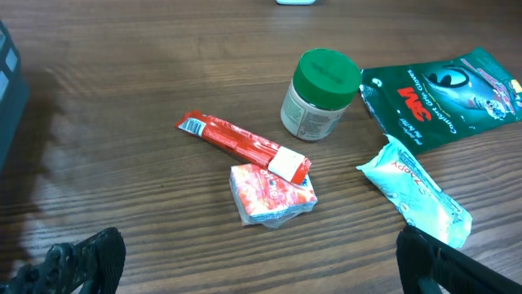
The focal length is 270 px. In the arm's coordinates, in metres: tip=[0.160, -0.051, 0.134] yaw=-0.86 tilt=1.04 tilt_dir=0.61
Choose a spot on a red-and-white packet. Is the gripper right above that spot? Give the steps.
Red-and-white packet: at (272, 156)
Going straight down, the gripper lands at: (230, 285)
Offset right in the picture ≈ 0.030 m
Offset up in the picture ≈ 0.107 m
Picture right, in the arm's axes = (cos(yaw), sin(yaw)) = (cos(-0.86), sin(-0.86)) = (0.652, -0.758)
Picture up, in the arm's axes = (-sin(yaw), cos(yaw)) = (0.758, 0.652)
Move = offset right · picture right + offset up · picture up = 0.030 · (0.652, -0.758) + 0.107 · (0.758, 0.652) = (0.101, 0.047) m
Target = tip + move = (0.160, -0.051) + (0.101, 0.047) = (0.261, -0.004) m
Length of the move = √(0.101² + 0.047²) = 0.111 m
Lined up (within 0.02 m)? 0.111 ≥ 0.02, so no
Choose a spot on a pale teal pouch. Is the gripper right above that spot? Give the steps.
Pale teal pouch: at (428, 208)
Going straight down, the gripper lands at: (230, 285)
Offset right in the picture ≈ 0.197 m
Offset up in the picture ≈ 0.073 m
Picture right, in the arm's axes = (cos(yaw), sin(yaw)) = (cos(-0.86), sin(-0.86)) = (0.652, -0.758)
Picture up, in the arm's axes = (-sin(yaw), cos(yaw)) = (0.758, 0.652)
Move = offset right · picture right + offset up · picture up = 0.197 · (0.652, -0.758) + 0.073 · (0.758, 0.652) = (0.184, -0.102) m
Target = tip + move = (0.160, -0.051) + (0.184, -0.102) = (0.344, -0.153) m
Length of the move = √(0.184² + (-0.102)²) = 0.210 m
Lined up (within 0.02 m)? 0.210 ≥ 0.02, so no
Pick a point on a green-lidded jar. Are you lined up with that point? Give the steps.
Green-lidded jar: at (323, 89)
Going straight down, the gripper lands at: (230, 285)
Offset right in the picture ≈ 0.071 m
Offset up in the picture ≈ 0.157 m
Picture right, in the arm's axes = (cos(yaw), sin(yaw)) = (cos(-0.86), sin(-0.86)) = (0.652, -0.758)
Picture up, in the arm's axes = (-sin(yaw), cos(yaw)) = (0.758, 0.652)
Move = offset right · picture right + offset up · picture up = 0.071 · (0.652, -0.758) + 0.157 · (0.758, 0.652) = (0.165, 0.049) m
Target = tip + move = (0.160, -0.051) + (0.165, 0.049) = (0.325, -0.002) m
Length of the move = √(0.165² + 0.049²) = 0.172 m
Lined up (within 0.02 m)? 0.172 ≥ 0.02, so no
